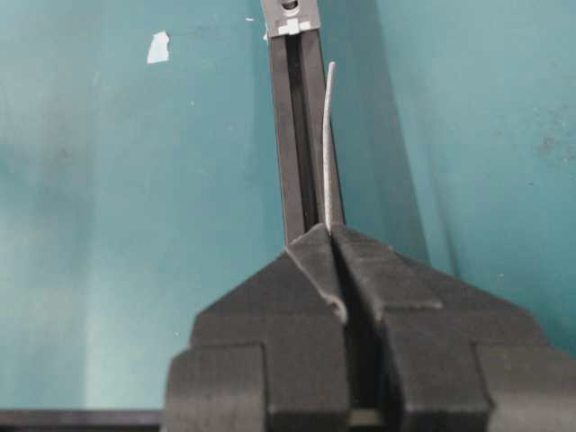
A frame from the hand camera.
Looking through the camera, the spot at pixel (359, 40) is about 26.8cm away.
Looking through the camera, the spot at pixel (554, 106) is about 23.7cm away.
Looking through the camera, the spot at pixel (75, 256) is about 24.4cm away.
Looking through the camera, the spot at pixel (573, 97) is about 23.7cm away.
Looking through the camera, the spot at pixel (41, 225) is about 25.3cm away.
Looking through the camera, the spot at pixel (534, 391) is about 7.2cm away.
